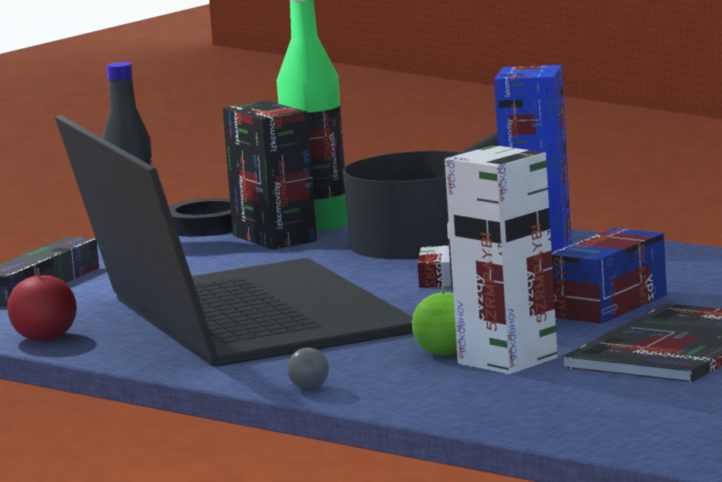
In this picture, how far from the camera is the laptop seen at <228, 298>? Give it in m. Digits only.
3.54
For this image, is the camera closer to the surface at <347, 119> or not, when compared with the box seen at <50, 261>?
No.
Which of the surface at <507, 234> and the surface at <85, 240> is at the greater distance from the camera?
surface at <85, 240>
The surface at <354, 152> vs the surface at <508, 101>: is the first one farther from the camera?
Yes.
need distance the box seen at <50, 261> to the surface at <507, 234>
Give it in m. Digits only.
0.73
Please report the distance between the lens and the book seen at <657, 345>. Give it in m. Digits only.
3.23
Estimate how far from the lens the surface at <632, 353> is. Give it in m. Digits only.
3.21
